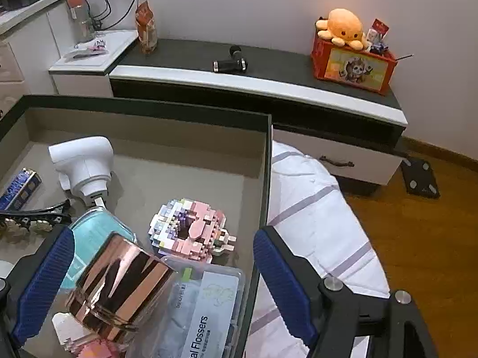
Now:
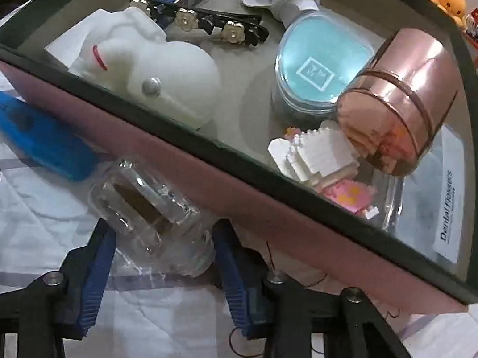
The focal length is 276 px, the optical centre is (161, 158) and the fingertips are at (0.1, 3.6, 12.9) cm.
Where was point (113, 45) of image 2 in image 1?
out of view
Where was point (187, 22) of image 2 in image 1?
[14, 225]
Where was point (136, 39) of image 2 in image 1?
out of view
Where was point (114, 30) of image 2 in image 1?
out of view
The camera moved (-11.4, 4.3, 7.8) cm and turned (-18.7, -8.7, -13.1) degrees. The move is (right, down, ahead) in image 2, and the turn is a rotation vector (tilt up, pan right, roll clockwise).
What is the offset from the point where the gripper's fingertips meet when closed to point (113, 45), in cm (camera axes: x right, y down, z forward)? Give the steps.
In image 1: out of view, so can't triangulate
Depth by eye ≈ 11.0 cm
Right of the camera ≈ -2.1 cm
Down from the camera ≈ -4.8 cm
From the fingertips = (right, down, depth) - fingertips = (-2.1, -4.8, 11.0) - (0.1, 3.6, 12.9) = (-2.2, -8.4, -1.9) cm
Would closing now pinch that exact spot? no
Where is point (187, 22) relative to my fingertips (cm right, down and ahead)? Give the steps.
In image 1: (14, 225)
Lens distortion: too large to triangulate
Depth by eye ≈ 15.8 cm
Right of the camera ≈ 1.6 cm
Down from the camera ≈ -8.5 cm
From the fingertips = (right, down, depth) - fingertips = (1.6, -8.5, 15.8) - (0.1, 3.6, 12.9) = (1.5, -12.1, 2.9) cm
Would closing now pinch that exact spot? no
